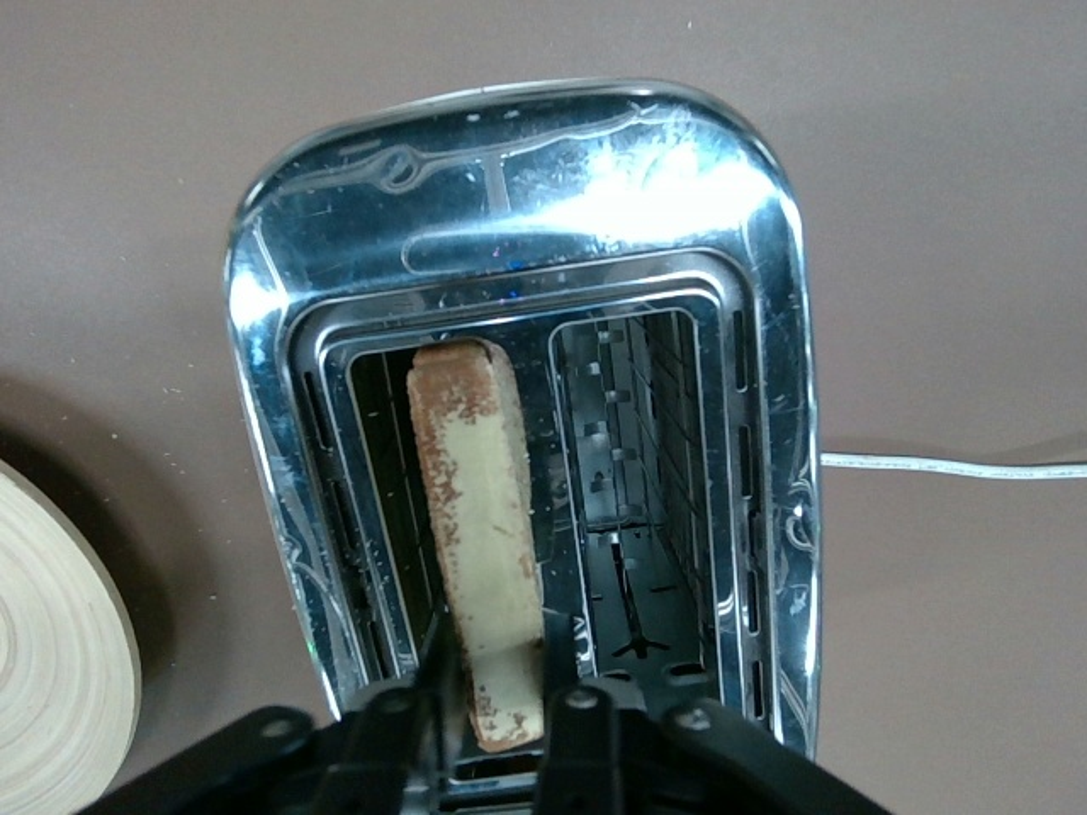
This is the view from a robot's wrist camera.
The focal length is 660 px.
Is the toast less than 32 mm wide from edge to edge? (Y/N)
Y
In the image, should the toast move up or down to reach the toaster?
Up
